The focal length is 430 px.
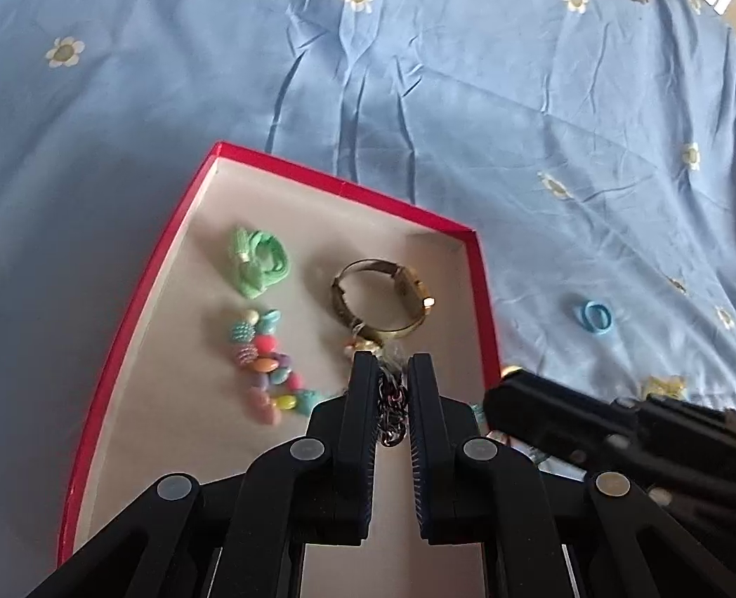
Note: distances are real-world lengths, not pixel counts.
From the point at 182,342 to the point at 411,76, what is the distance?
15.18 inches

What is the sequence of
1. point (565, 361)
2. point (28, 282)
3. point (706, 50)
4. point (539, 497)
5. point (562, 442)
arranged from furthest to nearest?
point (706, 50) → point (565, 361) → point (28, 282) → point (562, 442) → point (539, 497)

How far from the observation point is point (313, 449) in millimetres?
81

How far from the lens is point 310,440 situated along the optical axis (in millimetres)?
83

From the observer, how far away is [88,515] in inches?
5.68

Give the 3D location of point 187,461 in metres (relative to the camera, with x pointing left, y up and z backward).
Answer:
(0.086, -0.078, -0.184)

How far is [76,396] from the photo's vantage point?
18.9 centimetres

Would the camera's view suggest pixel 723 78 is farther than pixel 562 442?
Yes

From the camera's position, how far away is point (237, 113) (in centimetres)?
37.5

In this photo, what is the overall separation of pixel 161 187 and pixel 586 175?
0.495 meters

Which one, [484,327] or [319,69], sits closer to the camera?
[484,327]

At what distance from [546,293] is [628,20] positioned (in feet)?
1.557

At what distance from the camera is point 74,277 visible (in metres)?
0.225

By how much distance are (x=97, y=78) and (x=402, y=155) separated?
31.6 centimetres

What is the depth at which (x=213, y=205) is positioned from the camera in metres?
0.275

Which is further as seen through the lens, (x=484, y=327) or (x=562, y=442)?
(x=484, y=327)

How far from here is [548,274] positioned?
1.233ft

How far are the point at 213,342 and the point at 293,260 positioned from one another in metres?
0.081

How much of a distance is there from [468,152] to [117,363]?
0.395 metres

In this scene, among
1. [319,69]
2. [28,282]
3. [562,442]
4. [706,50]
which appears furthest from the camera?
[706,50]

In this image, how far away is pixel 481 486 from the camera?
0.073 metres

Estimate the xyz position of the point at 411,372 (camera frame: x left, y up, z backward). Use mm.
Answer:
(-11, -19, -110)

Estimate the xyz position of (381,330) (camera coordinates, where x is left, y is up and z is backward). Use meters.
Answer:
(-0.008, -0.019, -0.264)
